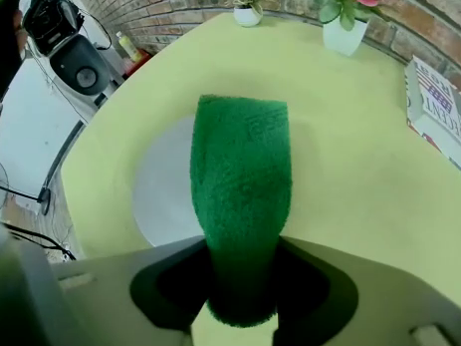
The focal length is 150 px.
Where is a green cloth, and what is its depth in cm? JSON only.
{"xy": [239, 173], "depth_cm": 7.0}
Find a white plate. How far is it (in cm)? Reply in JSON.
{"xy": [158, 197], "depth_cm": 14.8}
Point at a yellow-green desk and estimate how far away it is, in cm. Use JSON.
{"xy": [375, 182], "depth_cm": 12.9}
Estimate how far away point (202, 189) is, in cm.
7.2
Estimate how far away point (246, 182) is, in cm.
7.1
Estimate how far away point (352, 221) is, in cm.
12.0
